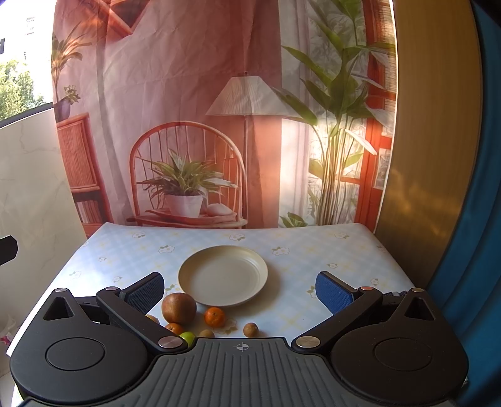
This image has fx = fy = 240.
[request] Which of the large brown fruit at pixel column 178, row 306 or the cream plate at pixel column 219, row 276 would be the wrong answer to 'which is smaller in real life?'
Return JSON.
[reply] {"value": "the cream plate"}
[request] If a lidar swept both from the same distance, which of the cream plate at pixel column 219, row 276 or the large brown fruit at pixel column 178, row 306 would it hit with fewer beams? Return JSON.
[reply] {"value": "the large brown fruit"}
